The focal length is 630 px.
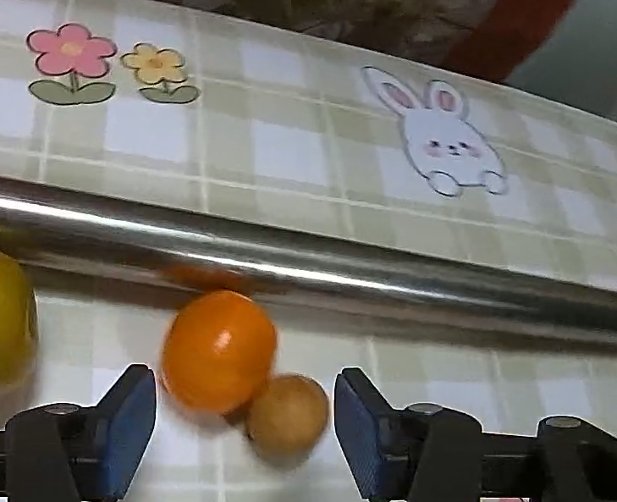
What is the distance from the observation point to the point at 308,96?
308mm

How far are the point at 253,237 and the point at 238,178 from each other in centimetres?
5.6

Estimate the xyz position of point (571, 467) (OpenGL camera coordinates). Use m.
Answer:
(0.039, -0.031, -0.083)

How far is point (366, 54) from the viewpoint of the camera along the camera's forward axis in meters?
0.35

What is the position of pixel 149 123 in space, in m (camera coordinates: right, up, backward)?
(-0.065, 0.053, -0.253)

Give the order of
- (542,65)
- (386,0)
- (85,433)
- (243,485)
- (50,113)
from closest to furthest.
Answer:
(85,433) < (243,485) < (50,113) < (386,0) < (542,65)

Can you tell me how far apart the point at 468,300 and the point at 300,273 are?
74 mm

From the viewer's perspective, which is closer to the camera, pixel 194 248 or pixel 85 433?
pixel 85 433

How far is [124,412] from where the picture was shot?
0.372ft

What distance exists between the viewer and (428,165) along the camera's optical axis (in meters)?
0.32

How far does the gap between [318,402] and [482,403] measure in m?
0.09

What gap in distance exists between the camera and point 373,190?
11.36 inches

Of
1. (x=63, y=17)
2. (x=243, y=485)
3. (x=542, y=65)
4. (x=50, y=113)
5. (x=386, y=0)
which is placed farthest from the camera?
(x=542, y=65)

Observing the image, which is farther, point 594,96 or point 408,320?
point 594,96

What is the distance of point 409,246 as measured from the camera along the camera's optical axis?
0.28 m

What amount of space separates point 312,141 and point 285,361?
0.368 feet

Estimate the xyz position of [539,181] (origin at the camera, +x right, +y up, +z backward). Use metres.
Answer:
(0.138, 0.040, -0.356)

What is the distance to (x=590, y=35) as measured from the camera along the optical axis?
0.93 meters

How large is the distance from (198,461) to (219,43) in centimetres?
20.4

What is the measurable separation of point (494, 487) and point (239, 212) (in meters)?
0.17

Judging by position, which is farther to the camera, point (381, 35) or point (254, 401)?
point (381, 35)

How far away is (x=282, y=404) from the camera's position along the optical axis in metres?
0.19

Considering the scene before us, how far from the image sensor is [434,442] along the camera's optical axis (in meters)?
0.10
